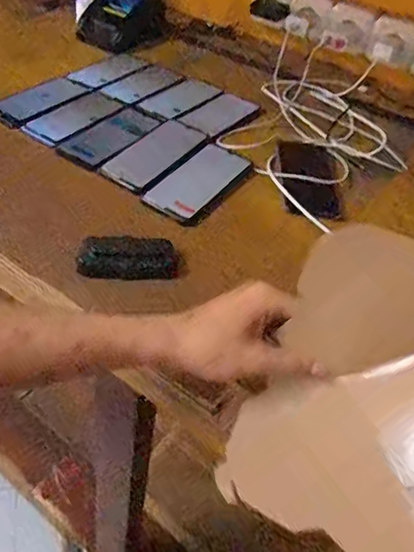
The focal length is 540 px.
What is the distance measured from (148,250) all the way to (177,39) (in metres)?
0.67

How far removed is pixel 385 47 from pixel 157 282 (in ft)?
2.02

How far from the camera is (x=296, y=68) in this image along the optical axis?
103.1 cm

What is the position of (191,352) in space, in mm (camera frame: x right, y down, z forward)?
(-13, 56, 416)

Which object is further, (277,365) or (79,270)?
(79,270)

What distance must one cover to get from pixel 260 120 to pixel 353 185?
18.3cm

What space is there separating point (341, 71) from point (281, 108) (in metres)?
0.23

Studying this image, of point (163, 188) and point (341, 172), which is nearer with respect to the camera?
point (163, 188)

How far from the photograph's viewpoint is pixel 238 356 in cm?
42.3

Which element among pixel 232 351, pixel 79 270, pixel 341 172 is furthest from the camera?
pixel 341 172

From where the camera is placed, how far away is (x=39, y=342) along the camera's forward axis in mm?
404

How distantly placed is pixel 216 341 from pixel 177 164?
1.250ft

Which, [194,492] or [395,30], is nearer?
[395,30]

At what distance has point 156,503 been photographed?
1011 millimetres

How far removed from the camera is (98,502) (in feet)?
3.43

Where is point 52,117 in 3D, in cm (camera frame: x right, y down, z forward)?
(-23.5, -24.2, 78.0)

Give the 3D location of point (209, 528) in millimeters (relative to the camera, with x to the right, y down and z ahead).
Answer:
(0, 439, 1014)

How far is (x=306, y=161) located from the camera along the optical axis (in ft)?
2.60

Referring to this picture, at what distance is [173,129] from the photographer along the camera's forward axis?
787 millimetres

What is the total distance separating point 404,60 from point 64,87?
57.8 centimetres

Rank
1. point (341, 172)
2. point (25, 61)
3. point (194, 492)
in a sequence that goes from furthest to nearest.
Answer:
point (25, 61) > point (194, 492) > point (341, 172)

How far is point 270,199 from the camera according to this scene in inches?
28.36

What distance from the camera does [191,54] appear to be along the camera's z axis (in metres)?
1.08
